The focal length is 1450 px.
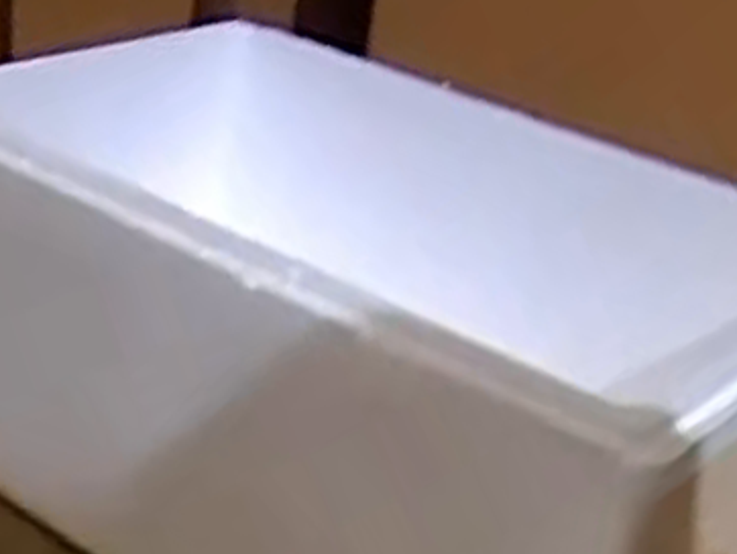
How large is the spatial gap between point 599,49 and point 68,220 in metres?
0.820

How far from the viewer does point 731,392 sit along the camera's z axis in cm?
67.1

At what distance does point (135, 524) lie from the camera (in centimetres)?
80.0

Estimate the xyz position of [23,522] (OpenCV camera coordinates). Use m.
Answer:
(-0.212, 0.151, 0.870)

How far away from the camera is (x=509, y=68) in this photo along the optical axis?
141.3cm

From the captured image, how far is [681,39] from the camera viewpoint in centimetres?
148.4

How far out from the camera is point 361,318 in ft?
2.235

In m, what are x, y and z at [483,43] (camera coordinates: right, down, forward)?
(0.106, -0.219, 1.392)

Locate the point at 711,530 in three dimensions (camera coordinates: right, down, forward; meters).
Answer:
(0.162, 0.121, 0.708)

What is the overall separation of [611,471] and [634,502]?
0.052ft

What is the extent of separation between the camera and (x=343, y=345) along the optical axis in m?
0.668

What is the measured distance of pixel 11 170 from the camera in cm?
80.8

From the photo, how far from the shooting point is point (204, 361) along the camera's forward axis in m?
0.760

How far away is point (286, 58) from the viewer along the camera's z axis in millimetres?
1048
